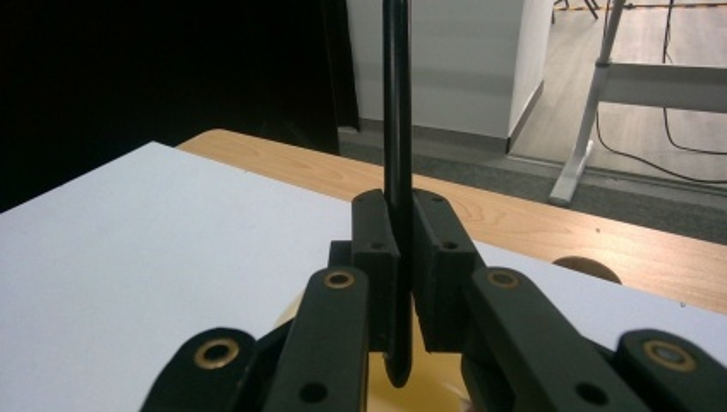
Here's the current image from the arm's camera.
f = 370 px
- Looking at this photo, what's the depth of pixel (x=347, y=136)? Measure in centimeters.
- 198.7 cm
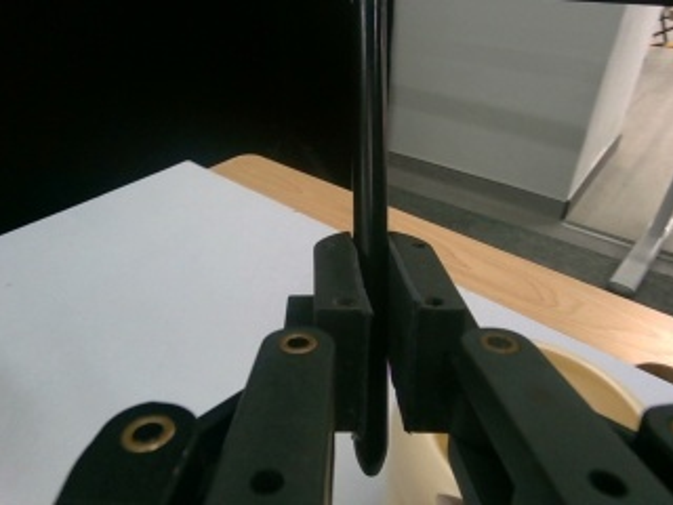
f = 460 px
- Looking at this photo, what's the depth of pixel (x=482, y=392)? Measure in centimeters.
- 6.2 cm
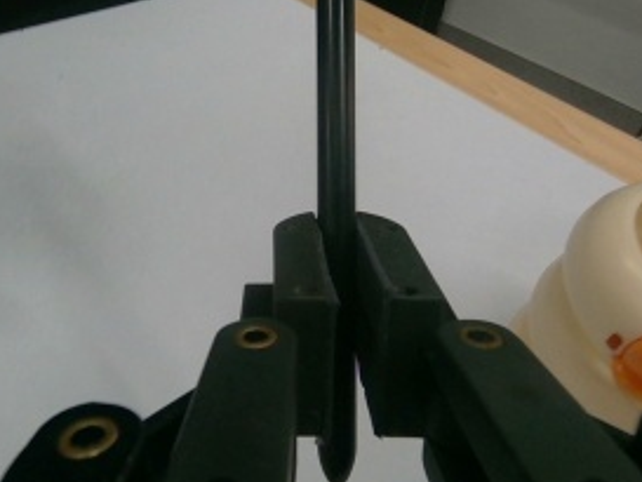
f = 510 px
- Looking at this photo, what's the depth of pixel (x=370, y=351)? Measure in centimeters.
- 8.4 cm
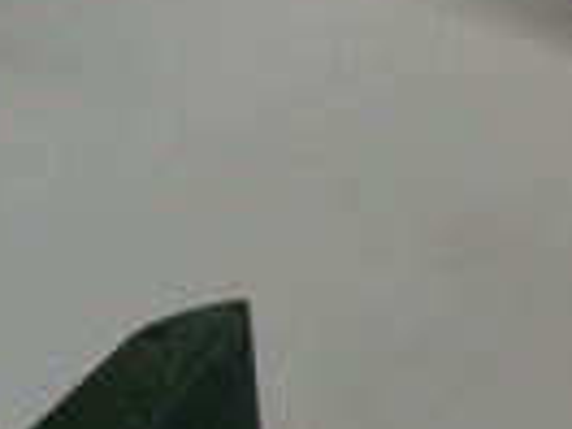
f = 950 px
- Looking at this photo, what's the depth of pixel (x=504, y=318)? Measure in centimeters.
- 18.4 cm
